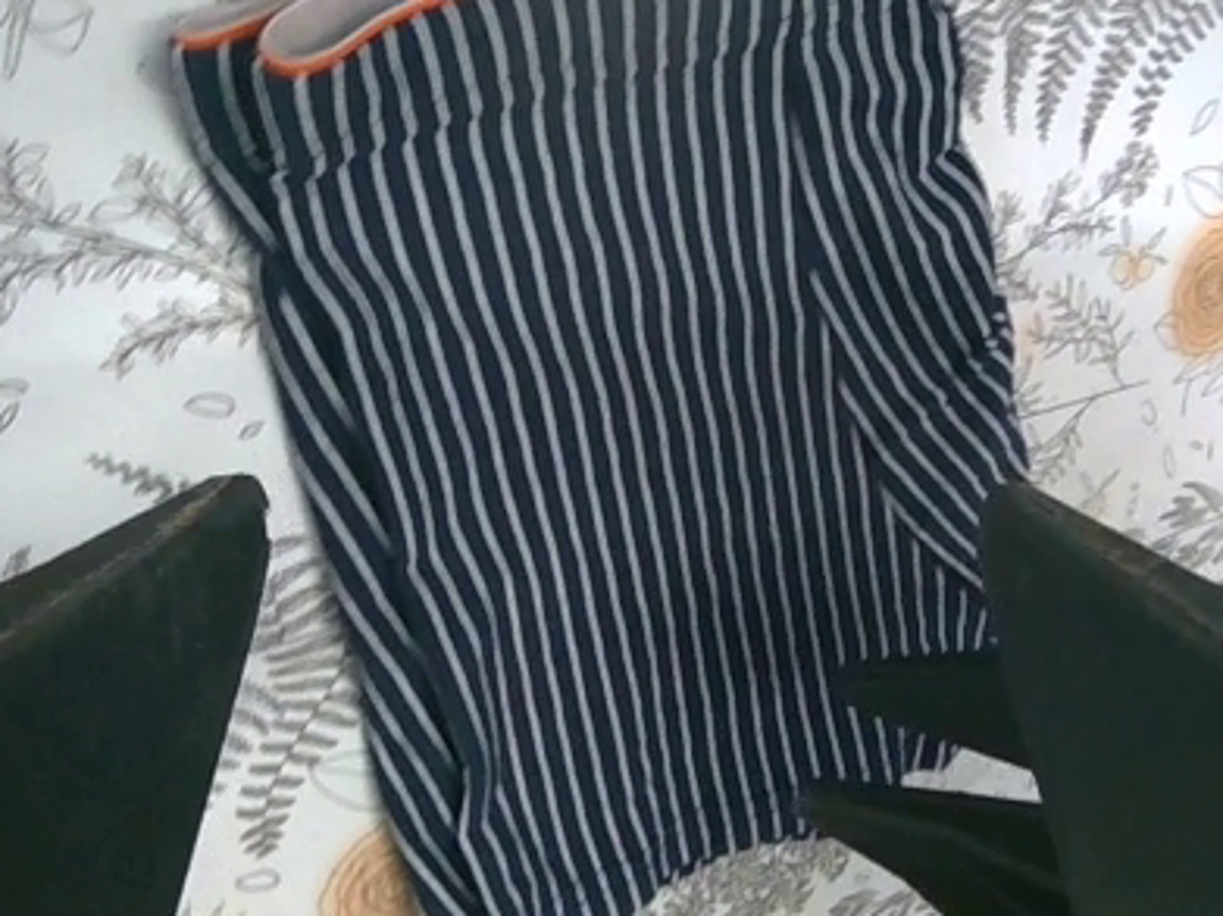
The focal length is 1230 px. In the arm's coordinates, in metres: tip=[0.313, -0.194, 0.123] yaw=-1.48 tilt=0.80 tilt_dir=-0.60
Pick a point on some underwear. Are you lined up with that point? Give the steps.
Underwear: pixel (605, 192)
Going straight down, the gripper lands at: (339, 330)
Error right in the picture ≈ 0.054 m
Error up in the picture ≈ 0.022 m
Picture right, in the arm's axes = (cos(yaw), sin(yaw)) = (cos(-1.48), sin(-1.48)) = (0.091, -0.996)
Picture up, in the arm's axes = (-sin(yaw), cos(yaw)) = (0.996, 0.091)
Move = error right · picture right + error up · picture up = 0.054 · (0.091, -0.996) + 0.022 · (0.996, 0.091) = (0.027, -0.052) m
Target = tip + move = (0.313, -0.194) + (0.027, -0.052) = (0.340, -0.246) m
Length of the move = √(0.027² + (-0.052)²) = 0.059 m
Lined up (within 0.02 m)? 0.059 ≥ 0.02, so no
